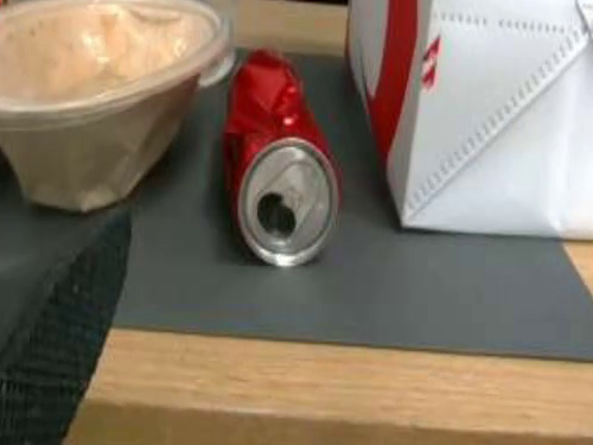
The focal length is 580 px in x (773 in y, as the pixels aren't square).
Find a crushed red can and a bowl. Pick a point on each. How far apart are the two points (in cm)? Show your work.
Crushed red can: at (280, 173), depth ≈ 30.4 cm
Bowl: at (67, 118), depth ≈ 27.5 cm
Difference in the image plane ≈ 10.2 cm
Depth difference = 30.4 − 27.5 = 2.9 cm
Straight-line distance = √(difference in the image plane² + depth difference²) = √(10.2² + 2.9²) = 10.6 cm
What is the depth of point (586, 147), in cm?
34.5
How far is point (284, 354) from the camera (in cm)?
26.4
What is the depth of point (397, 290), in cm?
30.5
